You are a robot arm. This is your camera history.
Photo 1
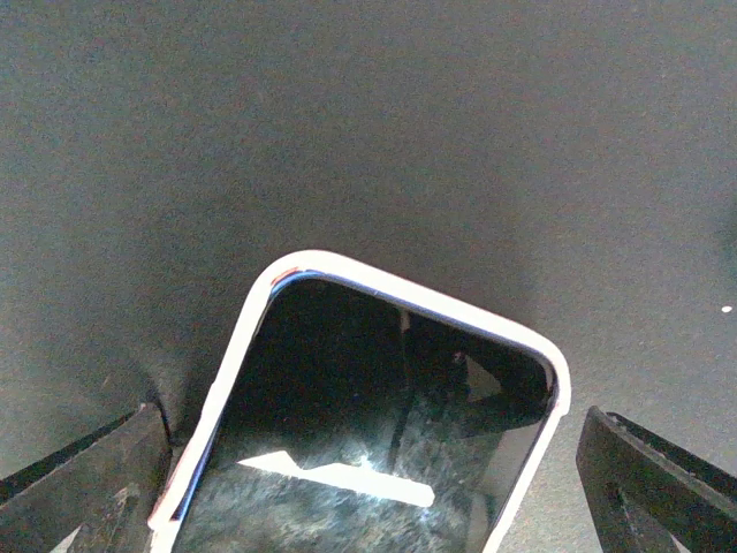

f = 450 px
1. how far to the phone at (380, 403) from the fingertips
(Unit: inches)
0.3
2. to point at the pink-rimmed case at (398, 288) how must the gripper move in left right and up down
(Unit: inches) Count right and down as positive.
(0.2, -1.1)
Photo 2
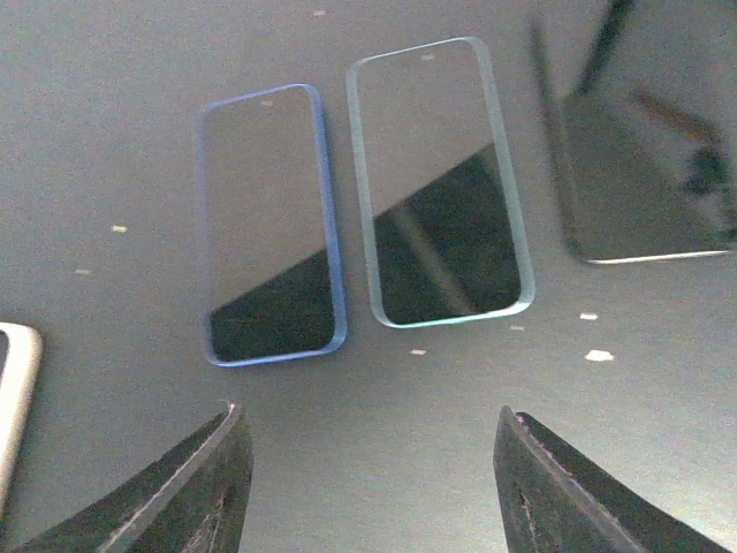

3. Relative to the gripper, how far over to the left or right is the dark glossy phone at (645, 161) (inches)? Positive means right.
5.0
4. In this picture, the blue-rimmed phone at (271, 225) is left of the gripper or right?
left
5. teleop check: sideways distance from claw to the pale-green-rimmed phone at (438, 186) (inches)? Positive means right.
1.2
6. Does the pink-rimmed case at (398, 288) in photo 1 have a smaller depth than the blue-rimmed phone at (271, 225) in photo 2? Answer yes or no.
Yes.
